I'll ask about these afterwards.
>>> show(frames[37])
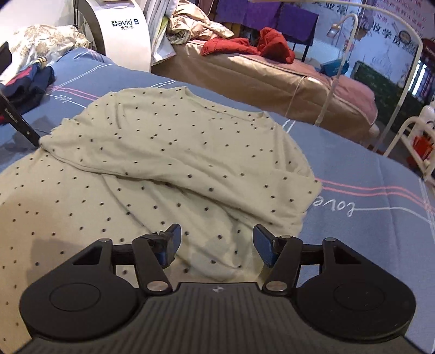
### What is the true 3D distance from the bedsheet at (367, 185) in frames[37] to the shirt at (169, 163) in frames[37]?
30.2 centimetres

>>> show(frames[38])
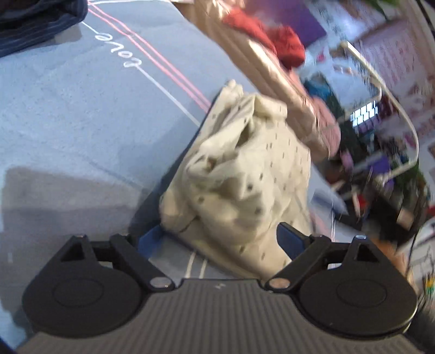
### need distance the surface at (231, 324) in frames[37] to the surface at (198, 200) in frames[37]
19.0 centimetres

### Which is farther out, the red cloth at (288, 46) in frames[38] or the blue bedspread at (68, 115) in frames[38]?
The red cloth

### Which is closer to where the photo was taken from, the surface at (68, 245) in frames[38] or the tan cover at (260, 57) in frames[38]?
The surface at (68, 245) in frames[38]

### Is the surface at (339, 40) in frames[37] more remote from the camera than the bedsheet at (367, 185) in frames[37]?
Yes

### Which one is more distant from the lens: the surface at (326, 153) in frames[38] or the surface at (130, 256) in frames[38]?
The surface at (326, 153) in frames[38]

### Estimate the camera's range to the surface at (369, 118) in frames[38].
301.6 centimetres

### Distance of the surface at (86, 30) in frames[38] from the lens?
11.6 centimetres

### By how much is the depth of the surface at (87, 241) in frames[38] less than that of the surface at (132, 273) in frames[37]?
7.0 centimetres

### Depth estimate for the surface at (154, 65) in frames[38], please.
16.7 centimetres

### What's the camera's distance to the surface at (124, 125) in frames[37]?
32.2 centimetres

